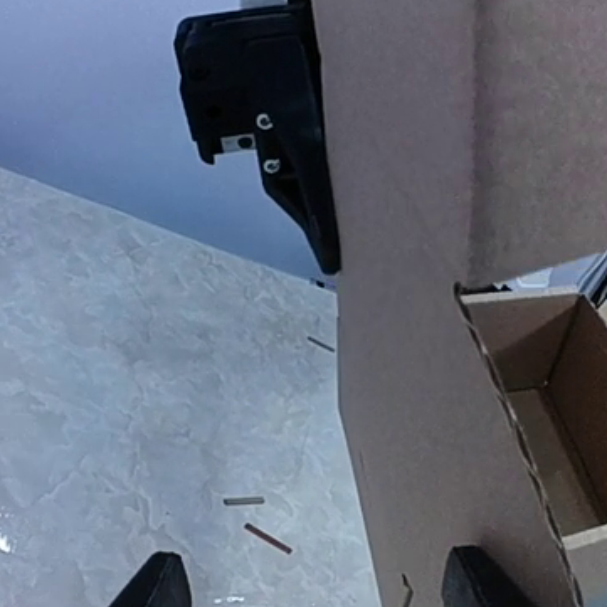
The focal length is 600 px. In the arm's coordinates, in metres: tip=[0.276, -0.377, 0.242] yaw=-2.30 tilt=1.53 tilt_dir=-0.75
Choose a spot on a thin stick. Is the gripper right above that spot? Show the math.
Thin stick: at (251, 528)
Where the gripper would land: (315, 575)
Offset right in the picture ~ 0.053 m (as if seen from straight overhead; perspective puts the point's pixel left of the landing spot)
Offset up in the picture ~ 0.194 m
Picture right, in the arm's axes = (cos(yaw), sin(yaw)) = (cos(-2.30), sin(-2.30)) = (-0.666, -0.746)
Picture up, in the arm's axes = (-sin(yaw), cos(yaw)) = (0.746, -0.666)
Move = offset right * picture right + offset up * picture up = 0.053 * (-0.666, -0.746) + 0.194 * (0.746, -0.666) = (0.109, -0.169) m
New position = tip + move = (0.276, -0.377) + (0.109, -0.169) = (0.385, -0.546) m
Distance to move = sqrt(0.109**2 + (-0.169)**2) = 0.201 m
Lined up (within 0.02 m)? 0.201 >= 0.02, so no
